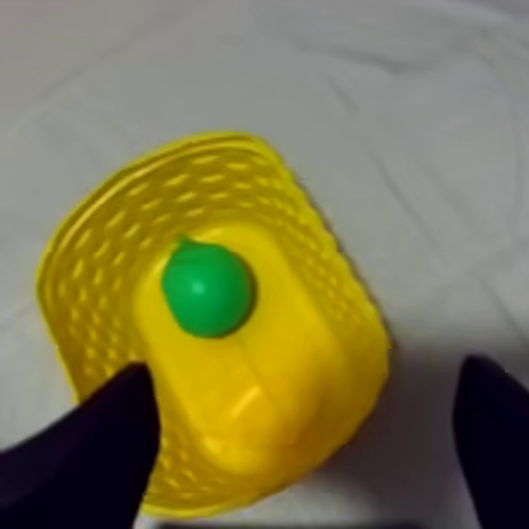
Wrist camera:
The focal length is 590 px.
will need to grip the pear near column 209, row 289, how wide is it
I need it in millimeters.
Around 67 mm across.

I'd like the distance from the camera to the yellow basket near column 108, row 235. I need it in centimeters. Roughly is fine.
Around 38 cm.

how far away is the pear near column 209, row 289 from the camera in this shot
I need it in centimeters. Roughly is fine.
Roughly 39 cm.

